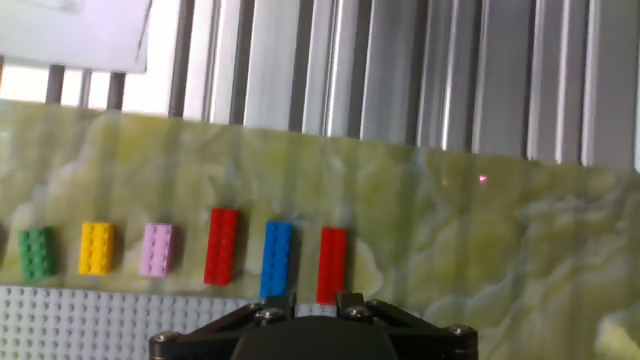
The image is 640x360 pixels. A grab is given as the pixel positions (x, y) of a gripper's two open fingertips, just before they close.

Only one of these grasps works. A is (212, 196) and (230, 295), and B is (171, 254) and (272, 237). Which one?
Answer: A

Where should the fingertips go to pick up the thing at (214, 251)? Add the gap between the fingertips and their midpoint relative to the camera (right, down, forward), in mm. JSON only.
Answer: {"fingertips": [[192, 242], [252, 248]], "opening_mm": 38, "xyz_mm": [-64, 44, 287]}

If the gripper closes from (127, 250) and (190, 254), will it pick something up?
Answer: Yes

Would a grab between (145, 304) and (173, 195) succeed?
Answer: Yes

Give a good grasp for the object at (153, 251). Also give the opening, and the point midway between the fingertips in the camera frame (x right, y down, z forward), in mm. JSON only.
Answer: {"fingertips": [[128, 245], [190, 253]], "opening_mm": 38, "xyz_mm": [-103, 46, 285]}

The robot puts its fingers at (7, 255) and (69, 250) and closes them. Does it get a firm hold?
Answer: Yes

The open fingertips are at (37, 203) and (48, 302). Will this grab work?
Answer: Yes

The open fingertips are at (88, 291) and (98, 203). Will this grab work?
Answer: Yes

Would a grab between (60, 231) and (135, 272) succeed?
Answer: No

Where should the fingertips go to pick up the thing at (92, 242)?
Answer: [[67, 246], [130, 248]]

